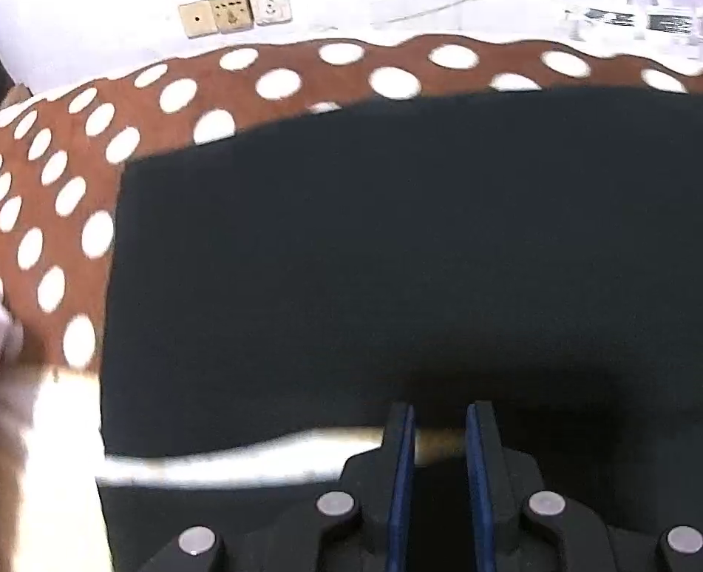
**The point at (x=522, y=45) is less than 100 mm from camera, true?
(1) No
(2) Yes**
1

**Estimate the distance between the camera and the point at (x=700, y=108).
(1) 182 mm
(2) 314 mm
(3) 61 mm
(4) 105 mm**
1

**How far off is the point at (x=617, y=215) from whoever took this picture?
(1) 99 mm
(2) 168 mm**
2

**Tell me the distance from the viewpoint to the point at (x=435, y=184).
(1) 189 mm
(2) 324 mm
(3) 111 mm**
1

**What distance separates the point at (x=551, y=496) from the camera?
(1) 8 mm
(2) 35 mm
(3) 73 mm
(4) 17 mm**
3

